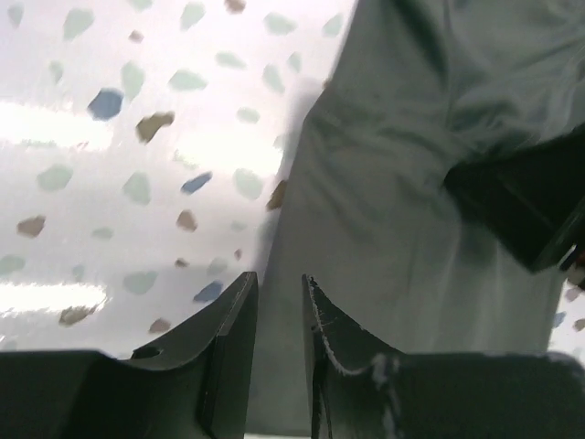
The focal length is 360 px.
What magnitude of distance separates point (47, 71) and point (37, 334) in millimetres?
118

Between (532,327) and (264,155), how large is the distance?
24.3 cm

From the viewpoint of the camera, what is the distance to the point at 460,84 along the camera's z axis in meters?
0.220

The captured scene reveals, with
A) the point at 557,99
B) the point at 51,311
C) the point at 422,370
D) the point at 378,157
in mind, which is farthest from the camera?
the point at 557,99

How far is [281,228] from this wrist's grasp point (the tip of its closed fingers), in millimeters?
48

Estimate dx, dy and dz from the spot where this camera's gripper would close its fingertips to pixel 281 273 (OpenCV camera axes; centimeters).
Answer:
(-0.1, 0.3, 4.2)

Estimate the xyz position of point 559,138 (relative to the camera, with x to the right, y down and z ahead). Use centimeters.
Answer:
(12.1, -3.9, 16.2)

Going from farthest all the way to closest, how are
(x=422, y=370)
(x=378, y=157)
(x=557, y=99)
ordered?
1. (x=557, y=99)
2. (x=378, y=157)
3. (x=422, y=370)

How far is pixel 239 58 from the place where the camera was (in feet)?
0.600

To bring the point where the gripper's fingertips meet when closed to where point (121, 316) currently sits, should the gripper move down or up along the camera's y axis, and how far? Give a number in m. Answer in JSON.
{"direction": "down", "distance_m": 0.022}

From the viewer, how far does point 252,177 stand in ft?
0.626

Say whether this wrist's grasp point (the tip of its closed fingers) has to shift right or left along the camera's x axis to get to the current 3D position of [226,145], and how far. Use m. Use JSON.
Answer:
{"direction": "left", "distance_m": 0.029}

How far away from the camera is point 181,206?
179mm

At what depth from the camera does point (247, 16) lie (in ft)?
0.598

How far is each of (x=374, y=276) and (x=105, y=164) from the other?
155mm

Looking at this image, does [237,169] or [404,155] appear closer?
[237,169]

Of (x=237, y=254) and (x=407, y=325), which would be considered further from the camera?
(x=407, y=325)

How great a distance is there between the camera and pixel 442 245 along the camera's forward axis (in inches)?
8.95

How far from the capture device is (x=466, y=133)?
0.225m

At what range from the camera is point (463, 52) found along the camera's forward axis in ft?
0.714

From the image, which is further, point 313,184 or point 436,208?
point 436,208

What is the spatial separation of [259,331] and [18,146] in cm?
13.8

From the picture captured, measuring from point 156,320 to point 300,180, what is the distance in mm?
103

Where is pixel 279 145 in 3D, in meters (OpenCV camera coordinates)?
(-0.010, -0.042, 0.194)

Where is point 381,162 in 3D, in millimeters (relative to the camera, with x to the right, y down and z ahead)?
(48, -35, 207)

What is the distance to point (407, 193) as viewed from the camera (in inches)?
8.45
